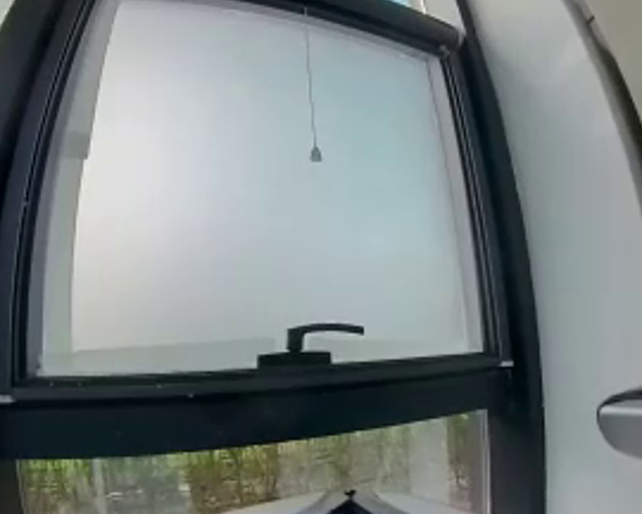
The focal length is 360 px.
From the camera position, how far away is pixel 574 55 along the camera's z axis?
570 millimetres

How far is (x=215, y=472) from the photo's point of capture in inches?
19.42

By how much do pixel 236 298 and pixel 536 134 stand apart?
2.180 ft

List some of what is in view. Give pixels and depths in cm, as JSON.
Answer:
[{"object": "handle", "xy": [298, 341], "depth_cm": 54.1}]

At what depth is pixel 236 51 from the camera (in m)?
0.704

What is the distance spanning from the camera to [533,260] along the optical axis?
2.145 ft

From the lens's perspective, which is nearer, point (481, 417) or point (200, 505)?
point (200, 505)

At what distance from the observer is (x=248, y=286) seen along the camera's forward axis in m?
0.569

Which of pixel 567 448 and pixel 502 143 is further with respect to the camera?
pixel 502 143

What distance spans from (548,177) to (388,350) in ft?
1.519

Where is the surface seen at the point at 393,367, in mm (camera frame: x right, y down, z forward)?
(116, 175, 544)

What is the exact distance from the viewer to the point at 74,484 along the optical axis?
417 millimetres

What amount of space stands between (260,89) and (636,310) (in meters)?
0.767

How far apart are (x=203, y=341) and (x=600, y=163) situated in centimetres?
72.0

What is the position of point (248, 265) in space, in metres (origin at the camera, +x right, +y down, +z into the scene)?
(-0.117, 0.012, 0.581)

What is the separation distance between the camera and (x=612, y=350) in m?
0.467

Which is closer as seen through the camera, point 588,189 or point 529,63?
point 588,189

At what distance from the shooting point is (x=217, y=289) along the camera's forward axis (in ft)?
1.811
